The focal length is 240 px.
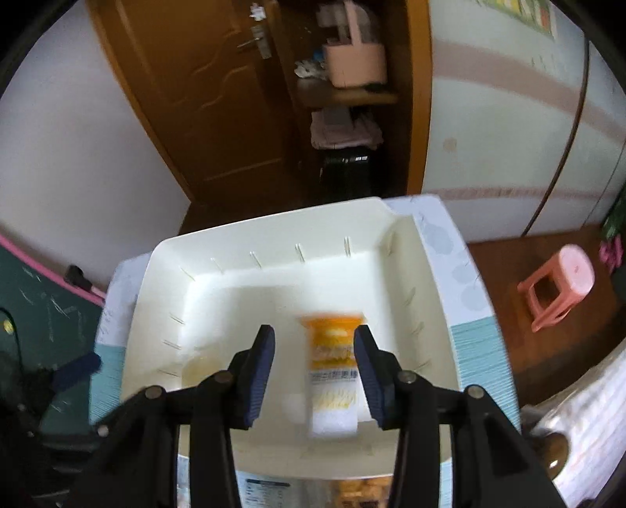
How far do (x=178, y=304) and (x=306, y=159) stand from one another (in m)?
1.220

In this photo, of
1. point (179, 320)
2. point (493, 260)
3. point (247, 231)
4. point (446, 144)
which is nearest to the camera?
point (247, 231)

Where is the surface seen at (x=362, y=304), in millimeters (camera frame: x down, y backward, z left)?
(40, -270, -56)

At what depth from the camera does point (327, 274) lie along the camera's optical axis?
299 millimetres

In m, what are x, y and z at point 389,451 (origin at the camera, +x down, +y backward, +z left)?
(0.167, -0.163, -0.068)

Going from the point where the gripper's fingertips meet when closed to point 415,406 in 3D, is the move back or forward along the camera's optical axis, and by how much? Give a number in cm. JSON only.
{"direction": "back", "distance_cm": 7.0}

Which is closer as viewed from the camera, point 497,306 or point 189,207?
point 497,306

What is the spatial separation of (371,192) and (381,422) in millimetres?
1074

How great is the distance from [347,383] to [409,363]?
0.068 metres

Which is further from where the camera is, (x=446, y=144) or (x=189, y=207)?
(x=189, y=207)

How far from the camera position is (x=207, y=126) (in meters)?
1.063

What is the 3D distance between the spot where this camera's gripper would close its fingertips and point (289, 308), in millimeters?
158

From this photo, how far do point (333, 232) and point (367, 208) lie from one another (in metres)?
0.050

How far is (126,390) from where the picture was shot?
6.75 inches

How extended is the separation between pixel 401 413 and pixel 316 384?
0.511 ft

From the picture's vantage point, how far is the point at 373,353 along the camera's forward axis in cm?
9.3

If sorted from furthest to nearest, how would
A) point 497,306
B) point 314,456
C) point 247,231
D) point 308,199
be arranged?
point 308,199
point 497,306
point 247,231
point 314,456

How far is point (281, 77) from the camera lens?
882 mm

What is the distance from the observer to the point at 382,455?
162 mm

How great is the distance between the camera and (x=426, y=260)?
18.9 cm

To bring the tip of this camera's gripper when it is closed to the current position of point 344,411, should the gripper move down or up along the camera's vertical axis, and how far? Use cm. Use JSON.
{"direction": "down", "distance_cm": 9.4}

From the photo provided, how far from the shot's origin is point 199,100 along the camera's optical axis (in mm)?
921

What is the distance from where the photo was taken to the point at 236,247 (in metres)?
0.287

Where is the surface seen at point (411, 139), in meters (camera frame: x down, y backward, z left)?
(-0.366, -0.564, -0.276)

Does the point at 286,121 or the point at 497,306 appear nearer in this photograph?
the point at 497,306

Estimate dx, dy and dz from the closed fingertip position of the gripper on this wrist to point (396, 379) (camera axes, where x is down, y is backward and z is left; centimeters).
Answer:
(0.3, 5.4, -2.8)

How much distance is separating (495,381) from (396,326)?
0.141 meters
